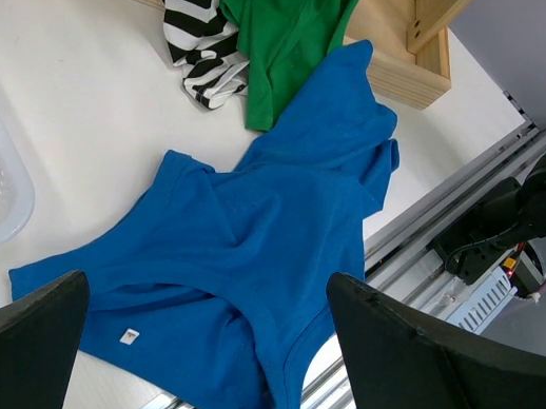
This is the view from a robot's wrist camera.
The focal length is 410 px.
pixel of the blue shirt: column 257, row 257
